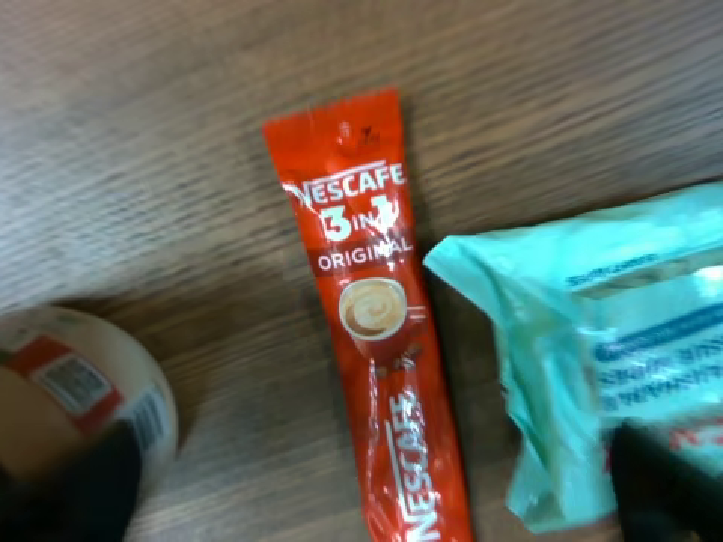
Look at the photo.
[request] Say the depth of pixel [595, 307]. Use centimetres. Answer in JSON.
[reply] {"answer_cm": 11.0}
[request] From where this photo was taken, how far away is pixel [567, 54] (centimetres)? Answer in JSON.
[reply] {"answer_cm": 12.6}
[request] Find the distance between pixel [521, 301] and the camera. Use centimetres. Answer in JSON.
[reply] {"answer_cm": 11.3}
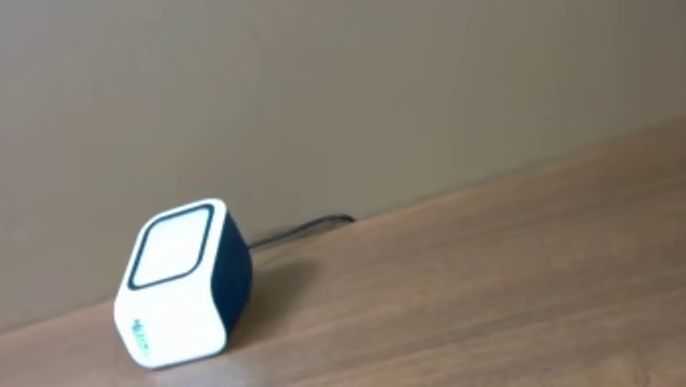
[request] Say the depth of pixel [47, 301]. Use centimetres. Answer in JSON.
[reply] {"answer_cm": 73.0}
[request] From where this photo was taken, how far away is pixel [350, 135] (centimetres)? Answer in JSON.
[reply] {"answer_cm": 61.2}
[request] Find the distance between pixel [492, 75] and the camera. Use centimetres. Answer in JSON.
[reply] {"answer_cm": 57.2}
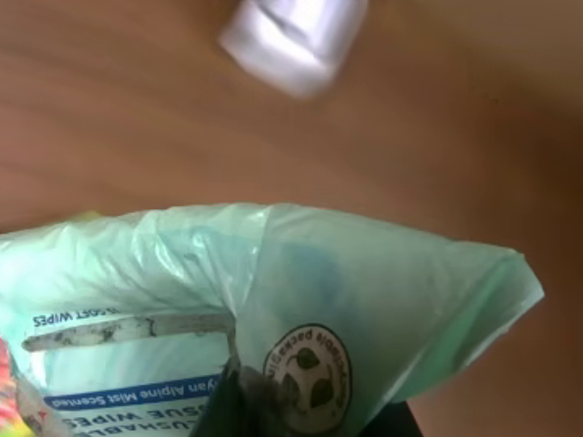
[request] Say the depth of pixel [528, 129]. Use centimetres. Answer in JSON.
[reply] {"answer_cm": 78.3}
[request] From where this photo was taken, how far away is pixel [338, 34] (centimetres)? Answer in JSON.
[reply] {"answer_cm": 53.0}
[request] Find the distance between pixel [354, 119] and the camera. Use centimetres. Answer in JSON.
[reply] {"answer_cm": 62.6}
